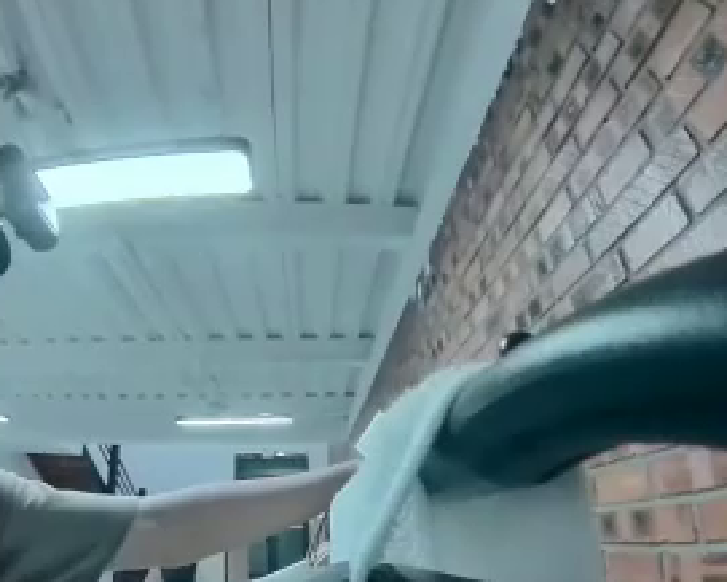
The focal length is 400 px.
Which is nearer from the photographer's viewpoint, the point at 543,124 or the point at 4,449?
the point at 543,124

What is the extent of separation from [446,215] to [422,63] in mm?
561

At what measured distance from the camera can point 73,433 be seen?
13.072 feet

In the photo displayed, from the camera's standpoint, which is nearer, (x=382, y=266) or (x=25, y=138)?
(x=25, y=138)

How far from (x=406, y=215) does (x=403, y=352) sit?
665 millimetres

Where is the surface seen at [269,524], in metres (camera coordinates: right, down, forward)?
(-0.122, 0.296, 0.453)

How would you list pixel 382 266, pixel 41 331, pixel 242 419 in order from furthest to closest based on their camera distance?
pixel 242 419
pixel 41 331
pixel 382 266

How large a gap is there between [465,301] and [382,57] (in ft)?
2.939

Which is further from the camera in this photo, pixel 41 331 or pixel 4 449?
pixel 4 449

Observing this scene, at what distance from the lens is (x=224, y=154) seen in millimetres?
1143

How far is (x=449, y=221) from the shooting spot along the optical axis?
4.352 feet

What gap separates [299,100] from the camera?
4.848ft

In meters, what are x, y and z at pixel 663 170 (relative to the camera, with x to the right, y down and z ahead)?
(0.392, -0.173, 0.468)

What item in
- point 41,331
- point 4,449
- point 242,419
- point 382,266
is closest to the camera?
point 382,266

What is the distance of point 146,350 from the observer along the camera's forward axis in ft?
10.105

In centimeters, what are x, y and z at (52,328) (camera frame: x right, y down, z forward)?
(-248.1, 21.4, 275.1)

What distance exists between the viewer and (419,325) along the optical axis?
64.70 inches

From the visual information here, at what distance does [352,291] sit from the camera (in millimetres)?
2690

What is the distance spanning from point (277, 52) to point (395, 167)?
70.9 centimetres

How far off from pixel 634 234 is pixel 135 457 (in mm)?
7135

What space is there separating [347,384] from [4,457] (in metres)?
5.790

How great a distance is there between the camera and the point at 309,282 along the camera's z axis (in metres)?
2.571

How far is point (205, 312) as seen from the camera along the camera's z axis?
9.046 ft
